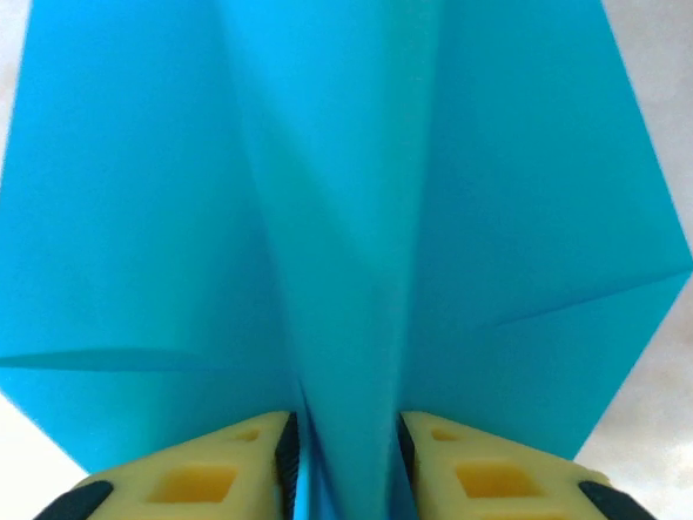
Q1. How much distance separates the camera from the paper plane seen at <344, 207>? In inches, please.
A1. 3.4 inches

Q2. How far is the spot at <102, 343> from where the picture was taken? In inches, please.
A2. 3.6 inches

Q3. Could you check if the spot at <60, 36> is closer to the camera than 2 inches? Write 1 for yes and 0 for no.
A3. 0

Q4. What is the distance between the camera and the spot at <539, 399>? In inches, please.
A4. 3.6 inches

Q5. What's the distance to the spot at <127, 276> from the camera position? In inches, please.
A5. 3.6 inches

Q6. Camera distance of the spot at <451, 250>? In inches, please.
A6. 3.4 inches

